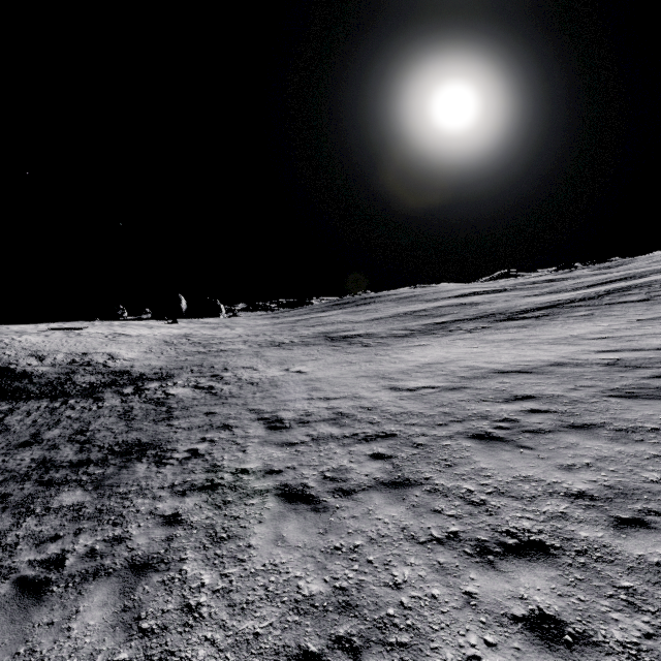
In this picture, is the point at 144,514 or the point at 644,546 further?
the point at 144,514

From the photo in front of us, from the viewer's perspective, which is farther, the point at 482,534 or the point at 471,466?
the point at 471,466

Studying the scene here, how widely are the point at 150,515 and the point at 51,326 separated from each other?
66348 millimetres

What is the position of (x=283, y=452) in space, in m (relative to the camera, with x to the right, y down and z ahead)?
(-1.15, 2.98, 8.05)

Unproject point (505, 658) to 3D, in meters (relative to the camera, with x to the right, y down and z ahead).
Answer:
(1.52, 2.86, 2.88)

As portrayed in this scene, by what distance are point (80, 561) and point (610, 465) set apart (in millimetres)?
8732

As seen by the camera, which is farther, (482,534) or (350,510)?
(350,510)

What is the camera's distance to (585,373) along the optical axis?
1030 cm

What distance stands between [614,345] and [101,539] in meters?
17.3

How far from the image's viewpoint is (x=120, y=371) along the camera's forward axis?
84.1 feet

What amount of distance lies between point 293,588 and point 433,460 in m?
3.53

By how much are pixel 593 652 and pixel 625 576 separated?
3.42ft

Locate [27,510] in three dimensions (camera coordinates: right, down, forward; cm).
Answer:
(-693, 412, 755)

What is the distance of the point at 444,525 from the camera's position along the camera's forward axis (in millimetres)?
4641

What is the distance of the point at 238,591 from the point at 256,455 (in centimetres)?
408

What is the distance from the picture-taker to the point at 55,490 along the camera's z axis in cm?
842

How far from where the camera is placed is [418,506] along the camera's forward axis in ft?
16.9

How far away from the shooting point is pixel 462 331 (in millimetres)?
24266

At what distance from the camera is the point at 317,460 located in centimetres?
735

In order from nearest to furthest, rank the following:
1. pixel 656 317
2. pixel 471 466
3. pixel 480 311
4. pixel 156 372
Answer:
pixel 471 466
pixel 656 317
pixel 156 372
pixel 480 311

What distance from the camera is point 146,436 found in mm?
11445

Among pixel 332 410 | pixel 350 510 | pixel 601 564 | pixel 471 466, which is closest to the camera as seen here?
pixel 601 564

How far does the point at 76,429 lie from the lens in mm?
13844
